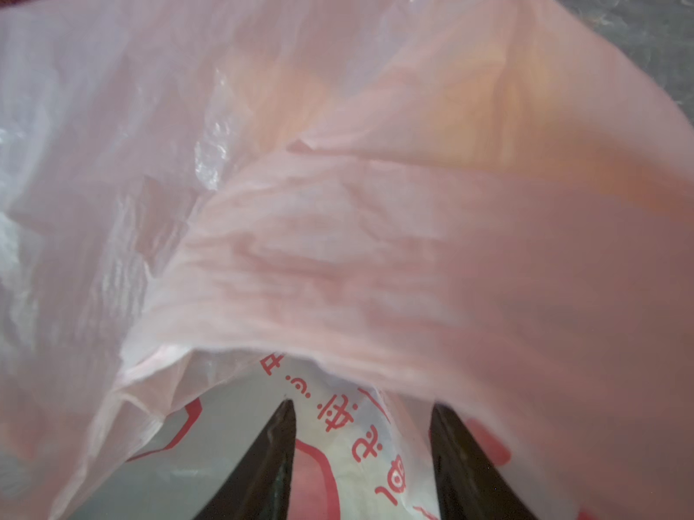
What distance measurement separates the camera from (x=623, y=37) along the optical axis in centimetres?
18.3

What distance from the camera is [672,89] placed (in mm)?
172

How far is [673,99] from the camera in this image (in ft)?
0.562

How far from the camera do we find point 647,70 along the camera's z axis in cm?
17.7

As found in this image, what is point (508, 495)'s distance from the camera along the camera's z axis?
6.0 centimetres
